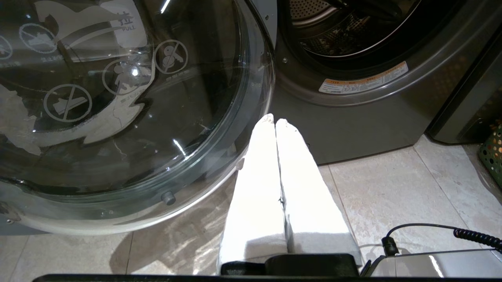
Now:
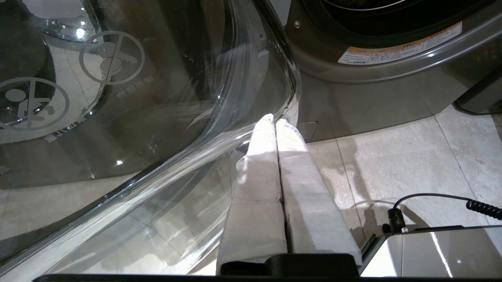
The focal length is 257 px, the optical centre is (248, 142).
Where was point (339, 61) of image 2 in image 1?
[320, 90]
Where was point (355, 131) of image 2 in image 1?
[344, 157]
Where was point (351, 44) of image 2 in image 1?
[326, 75]
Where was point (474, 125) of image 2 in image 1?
[448, 153]
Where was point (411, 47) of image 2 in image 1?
[373, 80]
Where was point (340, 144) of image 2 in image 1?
[332, 169]
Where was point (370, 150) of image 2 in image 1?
[359, 174]
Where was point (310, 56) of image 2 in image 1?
[297, 85]
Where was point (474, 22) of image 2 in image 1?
[414, 62]
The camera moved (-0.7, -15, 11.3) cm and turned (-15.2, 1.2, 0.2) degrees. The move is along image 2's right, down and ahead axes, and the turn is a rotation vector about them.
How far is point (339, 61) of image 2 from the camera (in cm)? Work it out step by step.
Same point in image 1: (320, 90)
Lens distortion: small
Corrected for the turn = (320, 90) rotated by (15.2, -1.2, -0.2) degrees = (320, 13)
Disparity in y = 13 - 61 = -48 px
Pixels from centre = 13 - 142 = -129 px
Depth = (focal length × move down - pixels from centre × move ahead) / disparity = (257 × (-15) - (-129) × 11.3) / (-48) = (-3855 - (-1457.7)) / (-48) = -2397.3 / (-48) = 49.9 cm
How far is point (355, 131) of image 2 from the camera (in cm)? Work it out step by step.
Same point in image 1: (344, 157)
Lens distortion: small
Corrected for the turn = (344, 157) rotated by (15.2, -1.2, -0.2) degrees = (340, 88)
Disparity in y = 88 - 131 = -43 px
Pixels from centre = 88 - 142 = -54 px
Depth = (focal length × move down - pixels from centre × move ahead) / disparity = (257 × (-15) - (-54) × 11.3) / (-43) = (-3855 - (-610.2)) / (-43) = -3244.8 / (-43) = 75.5 cm
